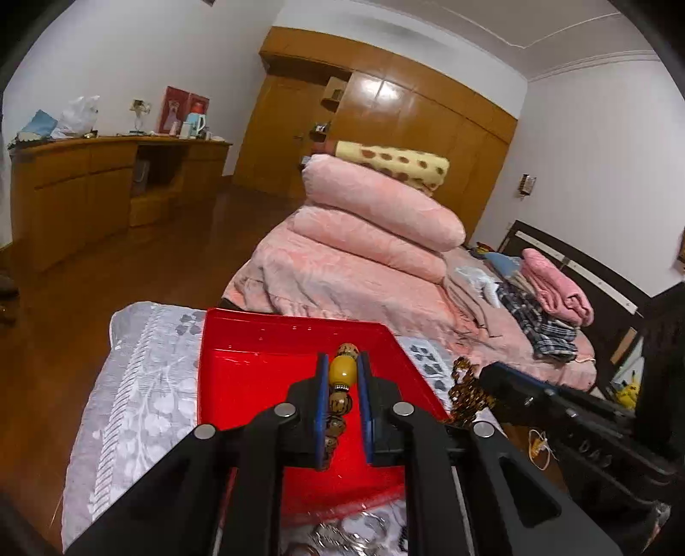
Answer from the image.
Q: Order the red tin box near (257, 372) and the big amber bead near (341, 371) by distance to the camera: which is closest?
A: The big amber bead.
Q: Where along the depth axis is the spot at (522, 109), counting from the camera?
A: 2.42 meters.
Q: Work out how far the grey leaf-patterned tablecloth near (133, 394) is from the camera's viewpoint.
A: 0.20 meters.
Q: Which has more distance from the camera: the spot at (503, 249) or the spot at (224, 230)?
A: The spot at (503, 249).
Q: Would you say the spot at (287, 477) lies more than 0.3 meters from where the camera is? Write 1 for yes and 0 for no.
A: 0
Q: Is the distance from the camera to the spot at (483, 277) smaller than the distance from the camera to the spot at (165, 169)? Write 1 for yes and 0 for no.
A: 1
